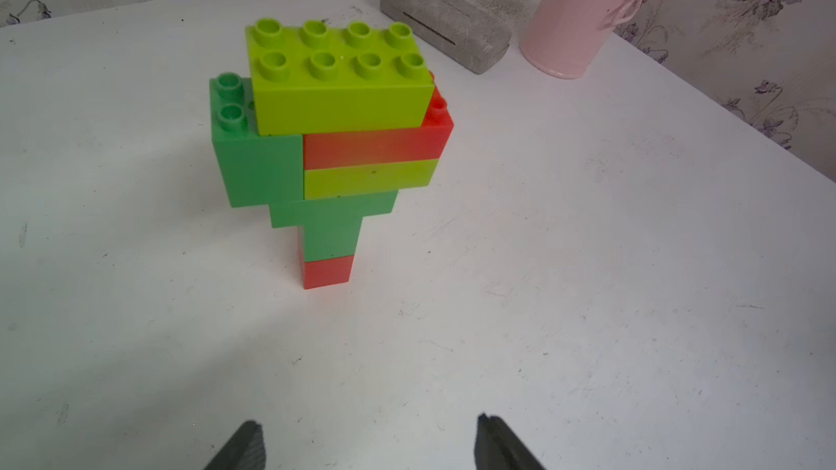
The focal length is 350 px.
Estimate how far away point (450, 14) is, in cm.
40.0
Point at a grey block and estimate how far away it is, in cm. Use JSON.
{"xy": [458, 27], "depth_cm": 39.0}
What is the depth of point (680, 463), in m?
0.228
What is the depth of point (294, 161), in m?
0.136
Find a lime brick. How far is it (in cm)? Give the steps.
Pixel: (348, 79)
Opposite edges: (251, 77), (427, 70)
Span in pixels = sqrt((427 - 251)**2 + (77 - 70)**2) = 176 px
Real span ~ 5.9 cm
Depth = focal length * real span / span in pixels = 350 * 5.9 / 176 = 11.7 cm
